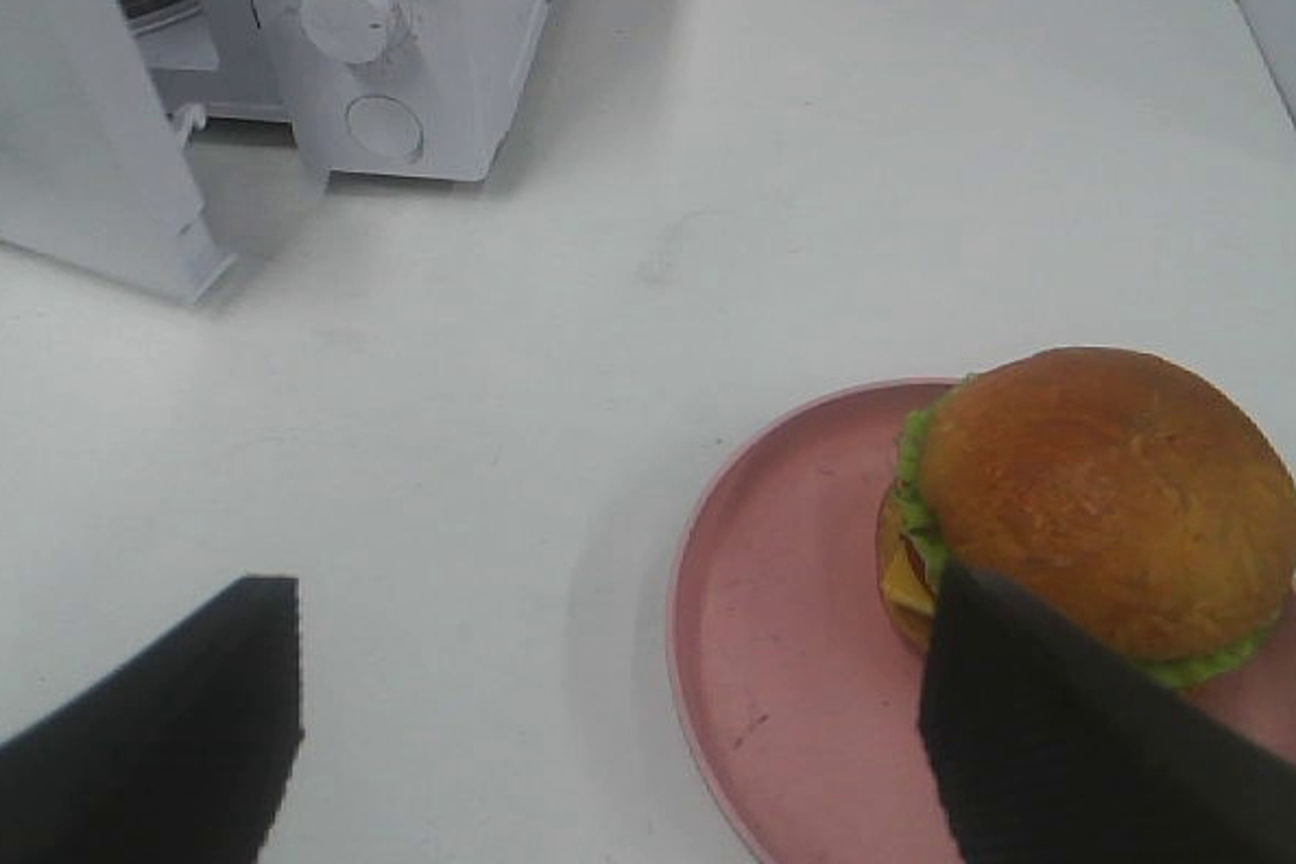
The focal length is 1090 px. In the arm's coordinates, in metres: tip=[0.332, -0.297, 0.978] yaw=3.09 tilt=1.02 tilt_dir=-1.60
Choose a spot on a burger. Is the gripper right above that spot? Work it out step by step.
Burger: at (1105, 498)
Spot straight below the gripper: below the image
Offset right in the image ≈ 0.137 m
Offset up in the image ≈ 0.109 m
Image right, in the arm's axes = (cos(yaw), sin(yaw)) = (cos(3.09), sin(3.09)) = (-0.999, 0.052)
Image up, in the arm's axes = (-sin(yaw), cos(yaw)) = (-0.052, -0.999)
Move = offset right × image right + offset up × image up = 0.137 × (-0.999, 0.052) + 0.109 × (-0.052, -0.999) = (-0.143, -0.102) m
Target = tip + move = (0.332, -0.297) + (-0.143, -0.102) = (0.189, -0.399) m
Distance to move = √((-0.143)² + (-0.102)²) = 0.176 m
Lined up (within 0.02 m)? 0.176 ≥ 0.02, so no
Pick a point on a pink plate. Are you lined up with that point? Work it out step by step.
Pink plate: at (788, 694)
Spot straight below the gripper: below the image
Offset right in the image ≈ 0.057 m
Offset up in the image ≈ 0.090 m
Image right, in the arm's axes = (cos(yaw), sin(yaw)) = (cos(3.09), sin(3.09)) = (-0.999, 0.052)
Image up, in the arm's axes = (-sin(yaw), cos(yaw)) = (-0.052, -0.999)
Move = offset right × image right + offset up × image up = 0.057 × (-0.999, 0.052) + 0.090 × (-0.052, -0.999) = (-0.062, -0.087) m
Target = tip + move = (0.332, -0.297) + (-0.062, -0.087) = (0.270, -0.384) m
Distance to move = √((-0.062)² + (-0.087)²) = 0.107 m
Lined up (within 0.02 m)? 0.107 ≥ 0.02, so no
